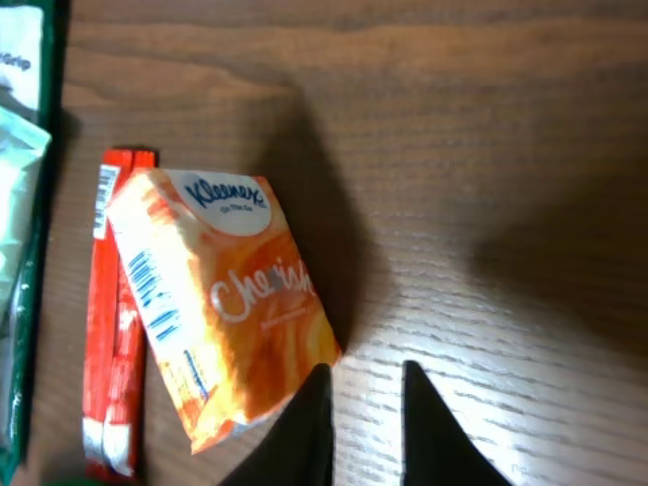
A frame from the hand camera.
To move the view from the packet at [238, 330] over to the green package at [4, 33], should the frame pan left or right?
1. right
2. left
2
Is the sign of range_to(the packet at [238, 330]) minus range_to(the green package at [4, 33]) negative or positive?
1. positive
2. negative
2
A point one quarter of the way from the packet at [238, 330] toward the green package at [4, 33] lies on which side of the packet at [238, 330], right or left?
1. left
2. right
1
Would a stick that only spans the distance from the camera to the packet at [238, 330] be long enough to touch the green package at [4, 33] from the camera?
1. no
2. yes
1
